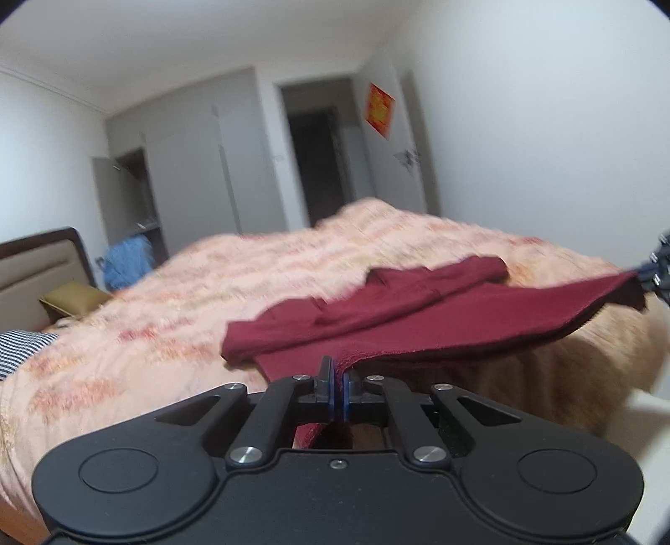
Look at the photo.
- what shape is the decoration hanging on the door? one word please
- diamond
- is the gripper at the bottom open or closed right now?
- closed, pinching some fabric
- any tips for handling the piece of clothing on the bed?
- grip it firmly by an edge and move slowly so it doesn't bunch up or drag the bedding along.
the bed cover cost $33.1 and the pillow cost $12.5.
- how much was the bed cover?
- the bed cover cost $33.1.
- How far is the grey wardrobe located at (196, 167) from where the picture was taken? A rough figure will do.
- 2.8 m
